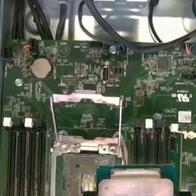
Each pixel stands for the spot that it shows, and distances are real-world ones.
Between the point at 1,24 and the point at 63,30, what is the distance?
0.207 ft

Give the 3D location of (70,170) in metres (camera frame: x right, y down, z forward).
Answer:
(-0.027, 0.071, 0.274)

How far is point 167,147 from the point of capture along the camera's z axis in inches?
10.36

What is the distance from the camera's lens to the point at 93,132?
27.7cm

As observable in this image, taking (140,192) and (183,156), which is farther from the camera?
(183,156)

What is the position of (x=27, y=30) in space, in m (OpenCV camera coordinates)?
(-0.076, -0.074, 0.306)

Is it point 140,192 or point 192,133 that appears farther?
point 192,133

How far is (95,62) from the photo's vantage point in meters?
0.28

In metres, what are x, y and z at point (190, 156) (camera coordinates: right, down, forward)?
(0.093, 0.059, 0.268)

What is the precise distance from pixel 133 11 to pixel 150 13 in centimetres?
2.2

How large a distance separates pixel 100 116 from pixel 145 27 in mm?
107

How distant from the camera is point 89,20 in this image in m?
0.30

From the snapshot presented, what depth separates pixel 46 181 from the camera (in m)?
0.28

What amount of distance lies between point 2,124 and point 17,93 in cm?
3.5

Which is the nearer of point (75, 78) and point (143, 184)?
point (143, 184)

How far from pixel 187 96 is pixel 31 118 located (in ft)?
0.51

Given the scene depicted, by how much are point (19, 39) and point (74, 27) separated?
60mm

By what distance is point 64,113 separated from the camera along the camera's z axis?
280 mm

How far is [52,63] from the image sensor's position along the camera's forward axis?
284 mm

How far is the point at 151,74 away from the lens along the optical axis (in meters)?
0.28

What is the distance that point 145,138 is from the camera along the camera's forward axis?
267 millimetres
